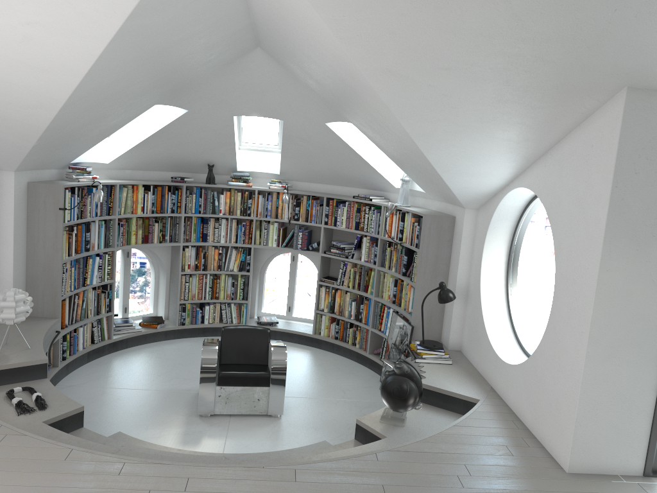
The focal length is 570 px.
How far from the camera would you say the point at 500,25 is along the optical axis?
2.87 meters

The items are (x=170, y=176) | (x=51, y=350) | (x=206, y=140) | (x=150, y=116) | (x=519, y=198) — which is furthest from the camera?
(x=170, y=176)

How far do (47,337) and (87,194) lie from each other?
163cm

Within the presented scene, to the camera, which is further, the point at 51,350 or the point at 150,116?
the point at 150,116

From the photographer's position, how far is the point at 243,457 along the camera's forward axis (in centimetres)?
417

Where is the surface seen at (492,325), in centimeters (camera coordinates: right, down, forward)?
(152, 90, 529)

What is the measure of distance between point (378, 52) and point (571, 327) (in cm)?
219

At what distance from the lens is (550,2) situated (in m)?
2.68

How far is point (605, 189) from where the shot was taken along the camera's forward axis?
11.5 ft

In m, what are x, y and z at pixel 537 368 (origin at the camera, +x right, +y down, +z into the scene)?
(1.54, 1.03, 4.19)

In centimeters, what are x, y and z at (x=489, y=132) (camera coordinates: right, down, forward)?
(114, -69, 403)

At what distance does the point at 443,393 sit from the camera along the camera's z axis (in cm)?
486

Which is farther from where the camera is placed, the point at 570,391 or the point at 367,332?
the point at 367,332

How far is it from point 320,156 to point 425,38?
4.14 meters

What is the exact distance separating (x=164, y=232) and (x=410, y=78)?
4705 mm

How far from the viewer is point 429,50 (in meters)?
3.11

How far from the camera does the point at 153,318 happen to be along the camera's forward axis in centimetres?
743

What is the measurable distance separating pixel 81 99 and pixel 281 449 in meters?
3.29

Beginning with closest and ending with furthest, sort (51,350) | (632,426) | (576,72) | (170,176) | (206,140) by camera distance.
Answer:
(576,72)
(632,426)
(51,350)
(206,140)
(170,176)

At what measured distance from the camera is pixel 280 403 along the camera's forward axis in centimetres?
553

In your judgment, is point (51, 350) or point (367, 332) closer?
point (51, 350)

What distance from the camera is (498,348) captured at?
505 cm

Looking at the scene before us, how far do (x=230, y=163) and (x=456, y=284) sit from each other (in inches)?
134
